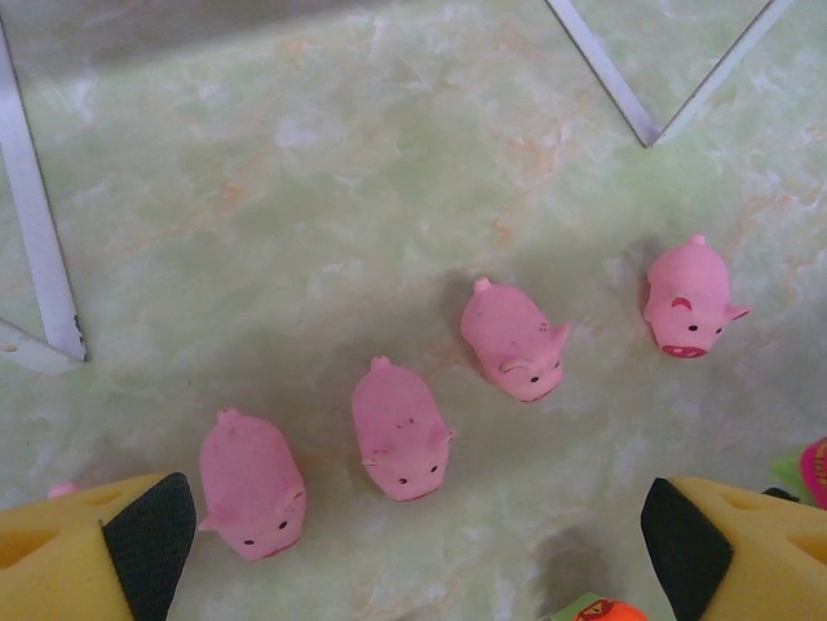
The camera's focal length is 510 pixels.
Please check if the pigs's width goes beyond 20 millimeters. Answer yes or no. yes
how long the pigs is? [millimetres] A rough figure will do. 46
Quick check: how far is the table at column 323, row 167 from the pigs at column 401, row 428? [millimetres] A rough figure will do. 128
How far does the table lie from the point of view of this shot? [millimetres] A rough figure will do. 233
